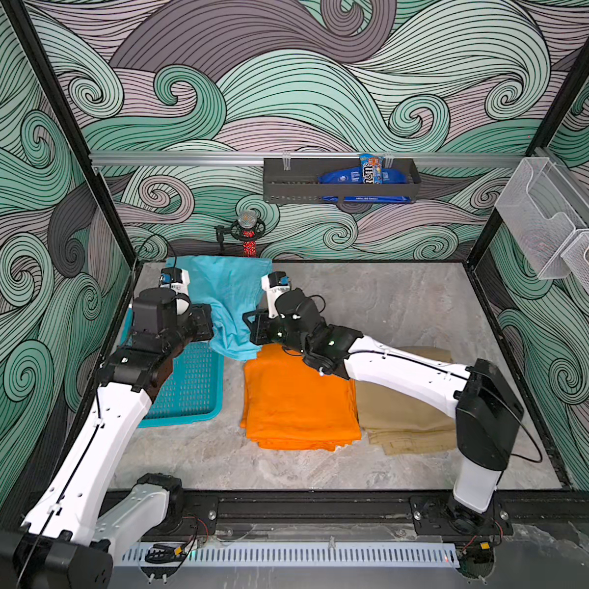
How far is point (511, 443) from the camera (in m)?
0.476
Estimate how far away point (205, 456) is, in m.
0.832
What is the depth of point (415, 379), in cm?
51.0
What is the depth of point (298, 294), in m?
0.628
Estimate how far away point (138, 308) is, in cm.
53.6
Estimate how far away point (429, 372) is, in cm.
50.8
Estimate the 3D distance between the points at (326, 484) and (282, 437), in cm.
13.7
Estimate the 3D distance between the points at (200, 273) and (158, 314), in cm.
33.5
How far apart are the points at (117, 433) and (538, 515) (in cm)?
86.2
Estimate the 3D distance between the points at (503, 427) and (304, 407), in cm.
47.1
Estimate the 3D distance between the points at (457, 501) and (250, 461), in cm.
43.1
